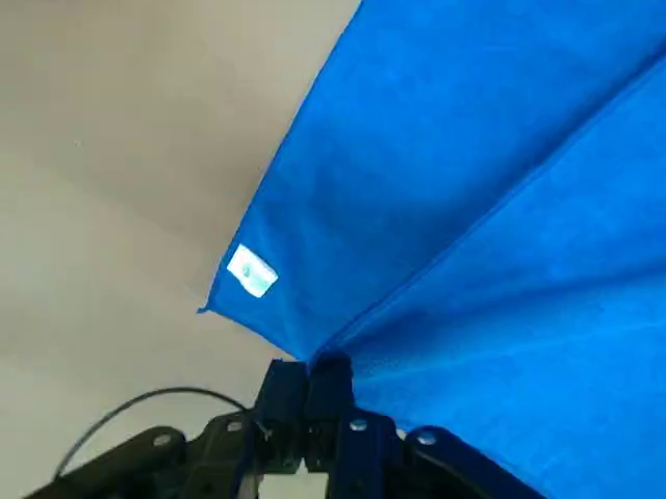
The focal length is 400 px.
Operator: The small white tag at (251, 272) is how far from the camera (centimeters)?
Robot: 28.0 centimeters.
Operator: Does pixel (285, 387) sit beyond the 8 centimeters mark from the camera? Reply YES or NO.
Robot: YES.
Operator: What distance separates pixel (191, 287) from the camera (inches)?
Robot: 11.7 inches.
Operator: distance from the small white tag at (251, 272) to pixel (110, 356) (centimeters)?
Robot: 15.5 centimeters.
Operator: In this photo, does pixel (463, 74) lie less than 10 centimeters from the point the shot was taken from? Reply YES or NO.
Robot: NO.
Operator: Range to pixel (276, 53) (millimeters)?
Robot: 235 millimeters.
